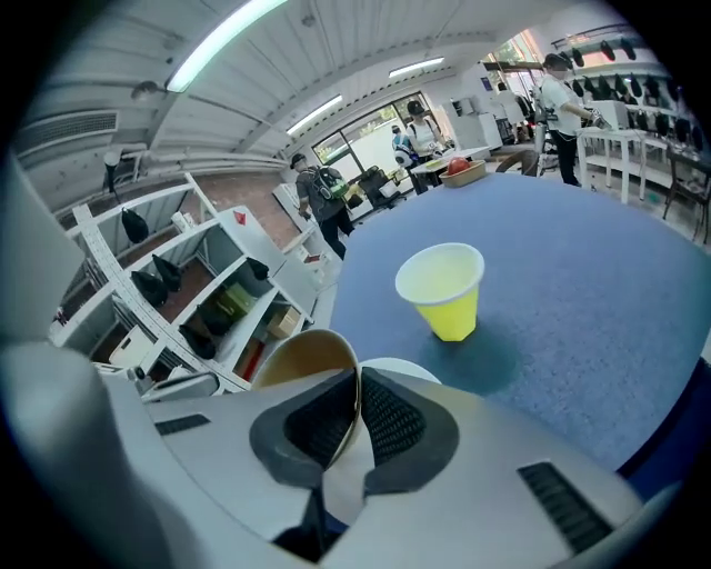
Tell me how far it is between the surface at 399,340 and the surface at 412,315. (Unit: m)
Roughly 0.041 m.
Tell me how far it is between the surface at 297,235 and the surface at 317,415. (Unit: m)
Roughly 3.998 m.
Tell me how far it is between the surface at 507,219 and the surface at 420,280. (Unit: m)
Roughly 0.266 m.
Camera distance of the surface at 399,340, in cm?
The surface at 399,340 sits about 20.2 cm away.
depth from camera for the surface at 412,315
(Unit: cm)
Maybe 22.0 cm.
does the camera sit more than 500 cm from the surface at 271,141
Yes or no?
no
